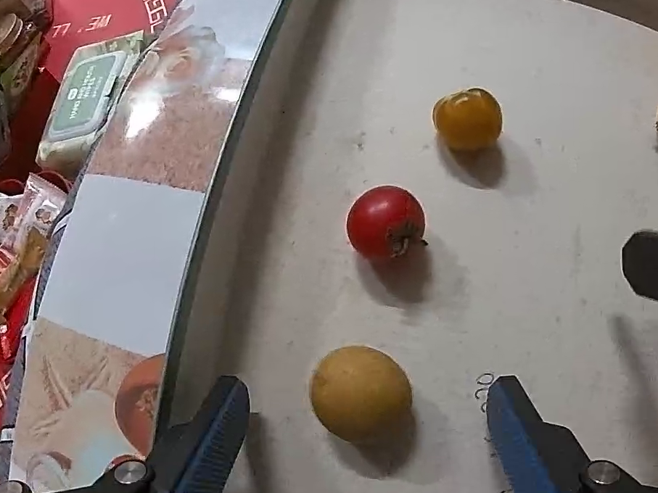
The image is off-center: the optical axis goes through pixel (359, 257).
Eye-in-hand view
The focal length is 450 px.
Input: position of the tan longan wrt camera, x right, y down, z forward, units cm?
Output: (-0.1, 3.1, 10.6)
